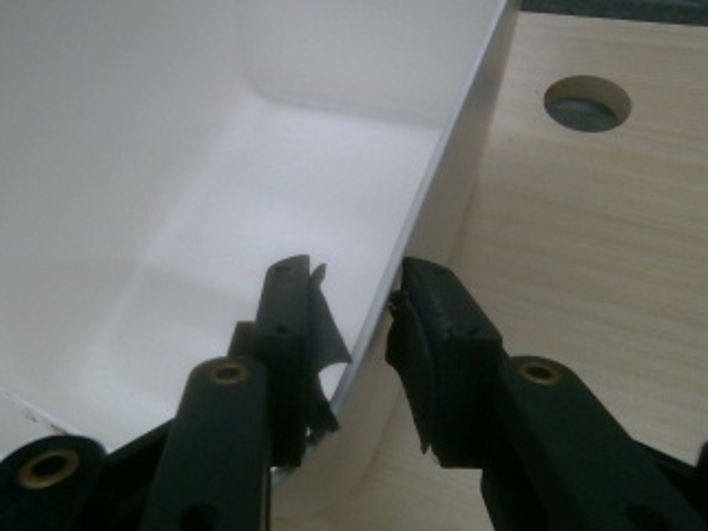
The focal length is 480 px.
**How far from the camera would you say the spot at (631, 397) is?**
0.224 meters

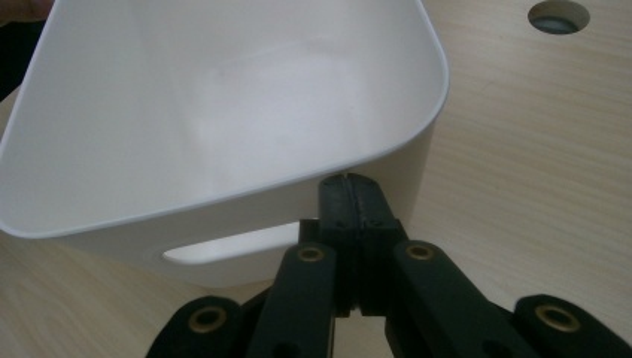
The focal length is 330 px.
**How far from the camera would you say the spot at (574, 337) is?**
0.051 meters

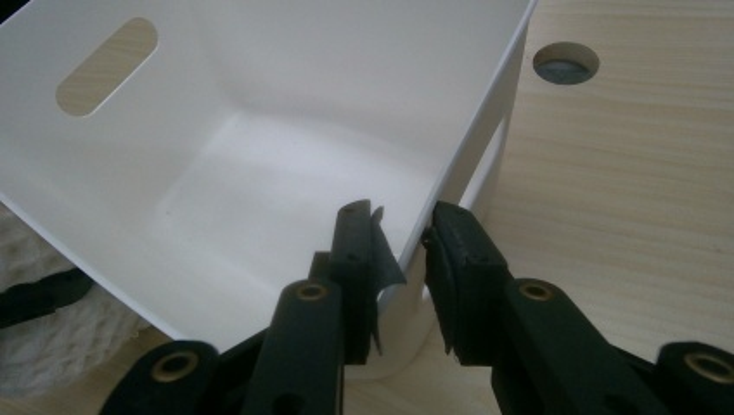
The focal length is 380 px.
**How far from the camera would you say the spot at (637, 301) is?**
0.213 meters

